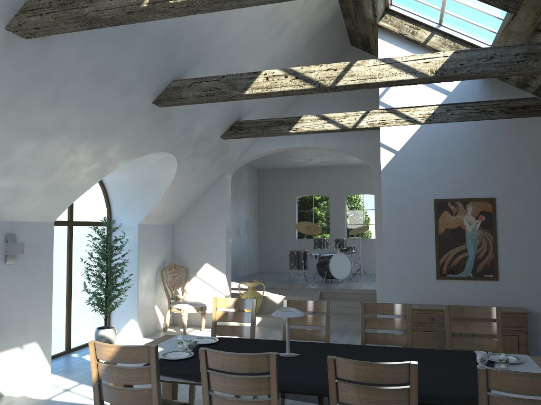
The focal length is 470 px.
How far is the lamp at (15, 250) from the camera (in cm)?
497.0
